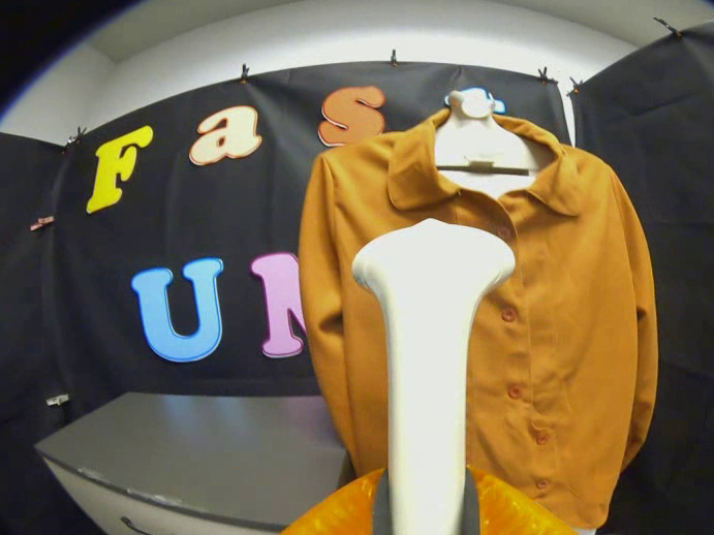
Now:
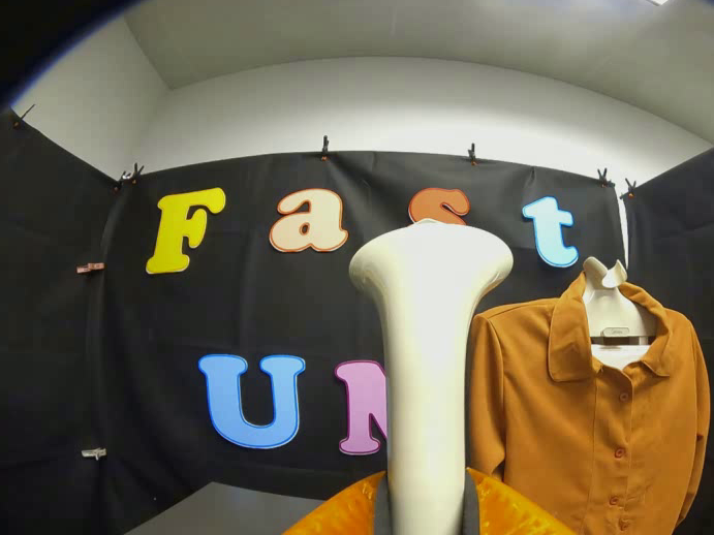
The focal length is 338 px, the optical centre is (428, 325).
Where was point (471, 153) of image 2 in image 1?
[392, 58]
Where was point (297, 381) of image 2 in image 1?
[216, 283]
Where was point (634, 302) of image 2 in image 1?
[518, 133]
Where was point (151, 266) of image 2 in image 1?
[90, 206]
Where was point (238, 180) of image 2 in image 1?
[164, 116]
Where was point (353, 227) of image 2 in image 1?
[268, 132]
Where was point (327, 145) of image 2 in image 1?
[245, 71]
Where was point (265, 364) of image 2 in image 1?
[187, 271]
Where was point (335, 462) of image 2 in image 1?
[262, 368]
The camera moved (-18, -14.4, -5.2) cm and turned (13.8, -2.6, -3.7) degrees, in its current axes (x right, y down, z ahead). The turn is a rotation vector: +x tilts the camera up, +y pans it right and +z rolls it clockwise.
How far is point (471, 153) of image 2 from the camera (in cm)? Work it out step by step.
In image 1: (392, 58)
Lens distortion: too large to triangulate
Estimated depth ≈ 112.3 cm
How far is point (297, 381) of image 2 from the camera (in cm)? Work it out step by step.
In image 1: (216, 283)
Lens distortion: too large to triangulate
Estimated depth ≈ 89.5 cm
